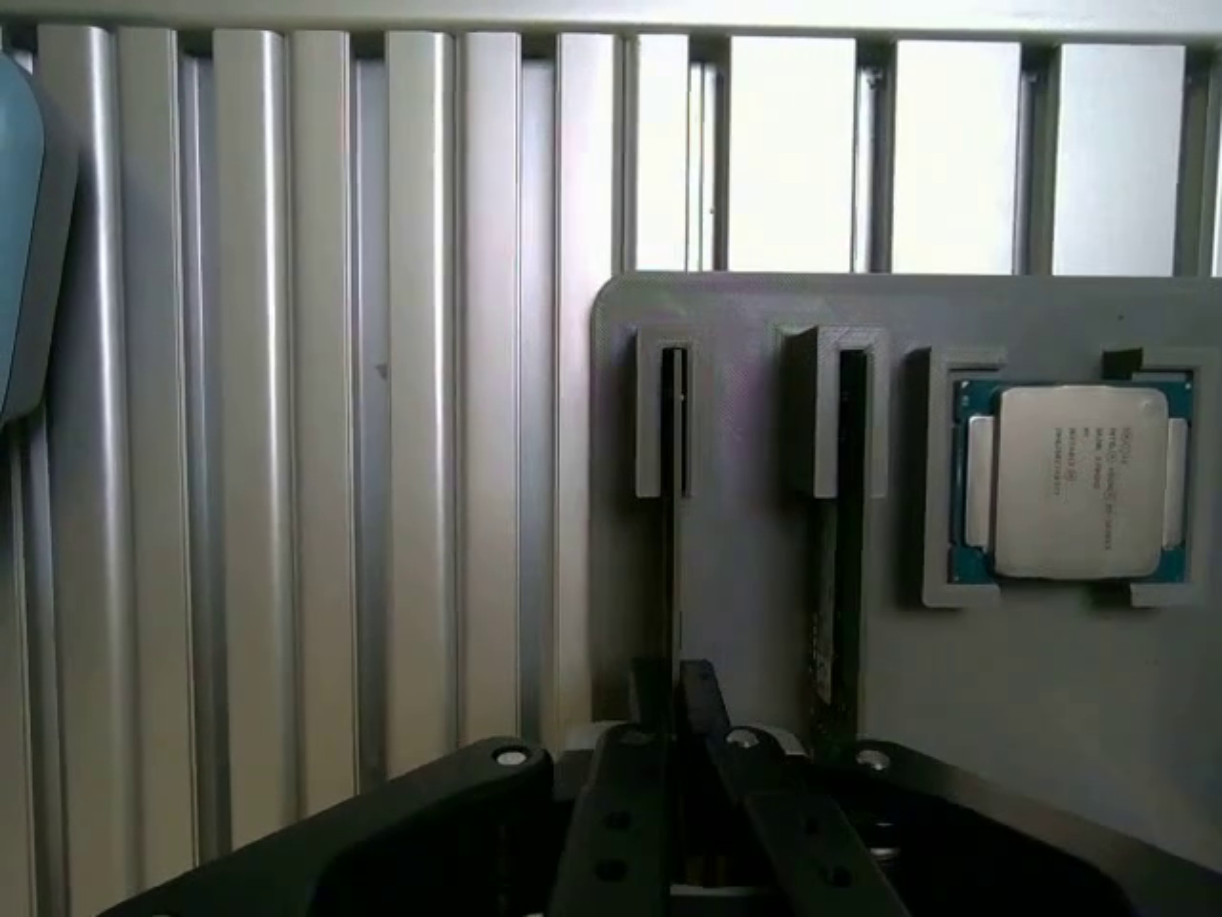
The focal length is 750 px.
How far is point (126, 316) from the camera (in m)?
0.179
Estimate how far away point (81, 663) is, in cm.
18.2
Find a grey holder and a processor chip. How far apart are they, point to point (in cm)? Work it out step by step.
Grey holder: at (745, 344), depth ≈ 17.3 cm
Processor chip: at (1072, 478), depth ≈ 16.1 cm
Offset in the image plane ≈ 7.5 cm
Depth offset = 17.3 - 16.1 = 1.2 cm
Distance = √(offset in the image plane² + depth offset²) = √(7.5² + 1.2²) = 7.6 cm
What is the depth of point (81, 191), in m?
0.175
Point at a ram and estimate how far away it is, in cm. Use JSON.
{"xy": [673, 478], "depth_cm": 15.2}
